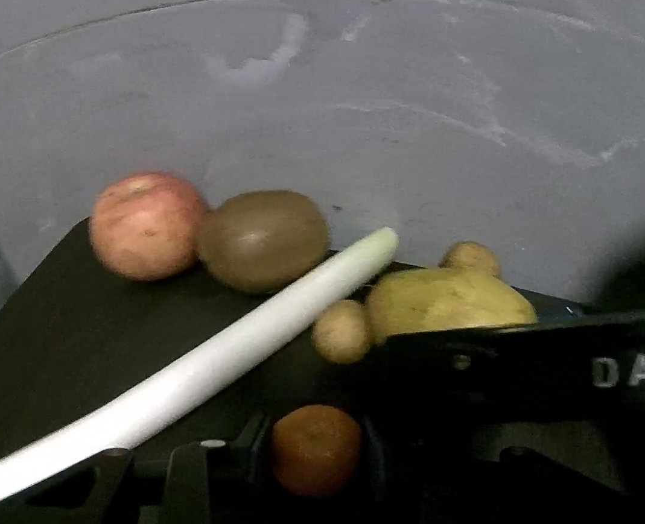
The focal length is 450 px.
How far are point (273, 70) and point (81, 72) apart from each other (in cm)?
13.1

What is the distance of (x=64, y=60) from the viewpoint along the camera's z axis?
228 millimetres

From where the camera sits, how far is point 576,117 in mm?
163

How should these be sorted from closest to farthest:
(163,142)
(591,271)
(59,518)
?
(59,518) → (591,271) → (163,142)

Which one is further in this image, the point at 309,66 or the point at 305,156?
the point at 305,156

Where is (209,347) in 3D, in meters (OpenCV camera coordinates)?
(-0.051, 0.038, 0.194)

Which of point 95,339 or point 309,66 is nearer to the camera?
point 309,66

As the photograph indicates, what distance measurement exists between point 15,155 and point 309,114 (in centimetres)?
27.5

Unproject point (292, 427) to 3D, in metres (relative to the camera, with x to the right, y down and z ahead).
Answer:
(-0.009, 0.049, 0.126)

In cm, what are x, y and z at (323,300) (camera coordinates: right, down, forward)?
(0.1, 1.8, 21.5)

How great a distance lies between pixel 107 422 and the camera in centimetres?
17.0

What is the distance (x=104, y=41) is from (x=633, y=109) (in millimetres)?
266

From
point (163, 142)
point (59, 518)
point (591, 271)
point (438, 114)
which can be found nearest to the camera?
point (59, 518)

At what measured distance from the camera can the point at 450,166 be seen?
8.04 inches

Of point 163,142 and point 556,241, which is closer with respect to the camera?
point 556,241

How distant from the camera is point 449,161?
20.2cm

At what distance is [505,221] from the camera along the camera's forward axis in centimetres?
21.3

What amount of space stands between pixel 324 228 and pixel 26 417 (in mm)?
196

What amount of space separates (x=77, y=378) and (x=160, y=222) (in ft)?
0.320

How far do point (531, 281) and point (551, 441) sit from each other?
94 millimetres

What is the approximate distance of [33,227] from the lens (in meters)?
0.382

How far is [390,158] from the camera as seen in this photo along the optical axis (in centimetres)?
21.3

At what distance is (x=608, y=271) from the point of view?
205 mm
